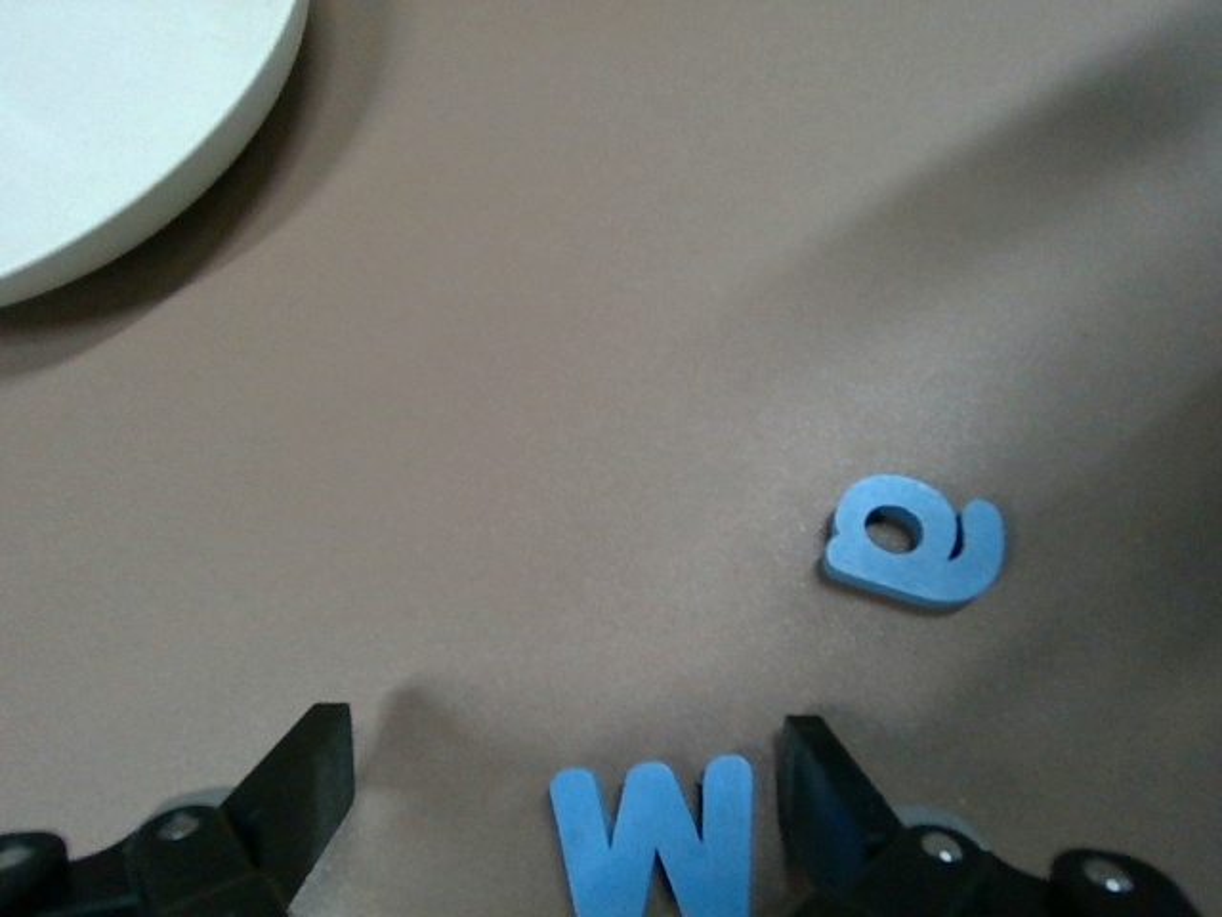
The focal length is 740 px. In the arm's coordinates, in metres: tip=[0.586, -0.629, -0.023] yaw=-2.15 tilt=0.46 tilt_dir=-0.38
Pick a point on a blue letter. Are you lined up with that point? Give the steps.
Blue letter: at (608, 864)
Where the gripper would land: (570, 746)
Offset right in the image ≈ 0.011 m
Offset up in the image ≈ -0.020 m
Image right, in the arm's axes = (cos(yaw), sin(yaw)) = (cos(-2.15), sin(-2.15)) = (-0.547, -0.837)
Image up, in the arm's axes = (-sin(yaw), cos(yaw)) = (0.837, -0.547)
Move = offset right · image right + offset up · image up = 0.011 · (-0.547, -0.837) + (-0.020) · (0.837, -0.547) = (-0.023, 0.002) m
Target = tip + move = (0.586, -0.629) + (-0.023, 0.002) = (0.563, -0.627) m
Length of the move = √((-0.023)² + 0.002²) = 0.023 m
Lined up (within 0.02 m)? 0.023 ≥ 0.02, so no
